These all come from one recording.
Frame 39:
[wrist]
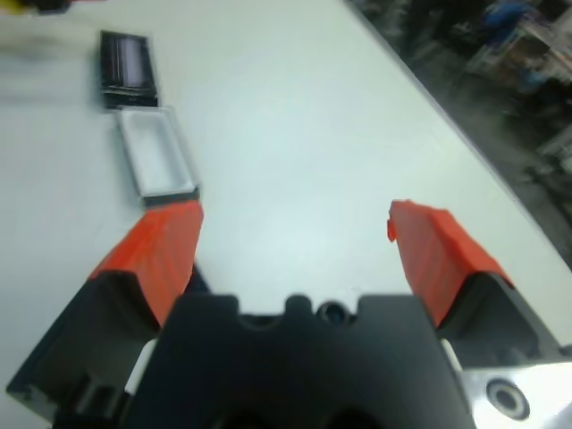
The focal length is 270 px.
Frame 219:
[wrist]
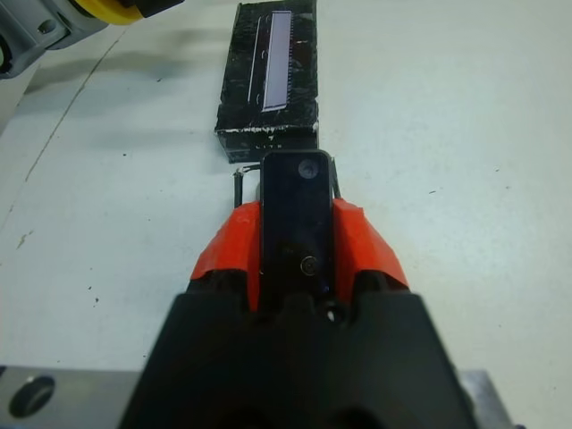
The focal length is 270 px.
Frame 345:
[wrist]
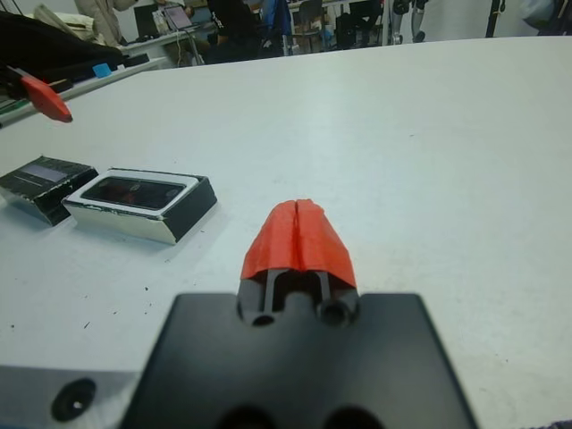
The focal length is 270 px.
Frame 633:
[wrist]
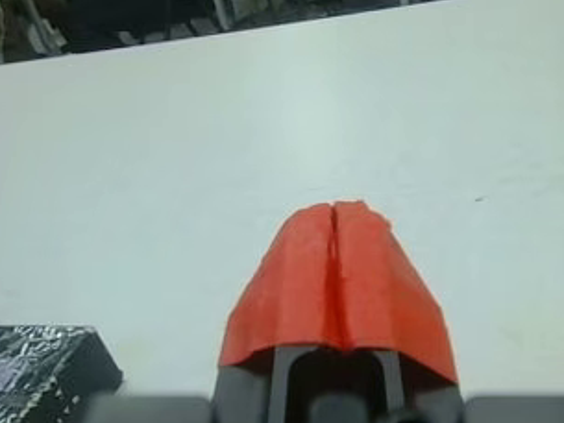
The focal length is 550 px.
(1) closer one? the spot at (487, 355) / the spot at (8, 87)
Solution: The spot at (487, 355).
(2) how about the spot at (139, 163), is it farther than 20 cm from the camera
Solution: Yes.
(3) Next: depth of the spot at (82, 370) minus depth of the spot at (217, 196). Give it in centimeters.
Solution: Roughly -12.4 cm.
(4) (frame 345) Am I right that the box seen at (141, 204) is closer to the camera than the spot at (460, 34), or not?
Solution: Yes.
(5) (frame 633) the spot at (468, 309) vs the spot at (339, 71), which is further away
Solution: The spot at (339, 71).
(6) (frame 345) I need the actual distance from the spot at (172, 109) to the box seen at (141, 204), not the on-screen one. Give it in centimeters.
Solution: Roughly 31.0 cm.
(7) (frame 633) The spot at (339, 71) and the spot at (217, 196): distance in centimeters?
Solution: Roughly 19.4 cm.
